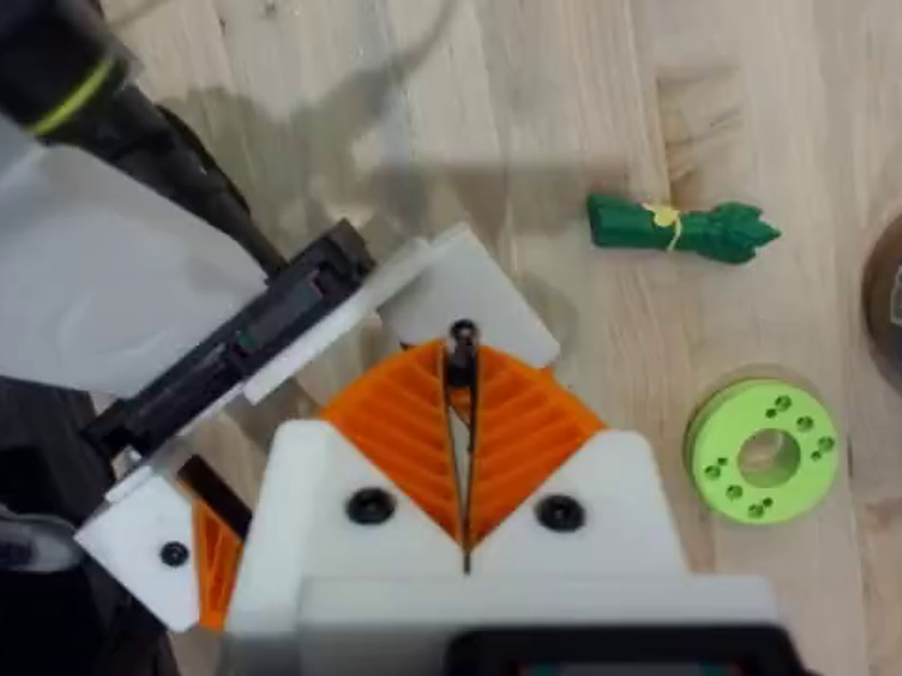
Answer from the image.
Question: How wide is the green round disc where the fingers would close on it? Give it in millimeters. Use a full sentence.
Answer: Side to side, the width of the green round disc is about 89 millimetres.

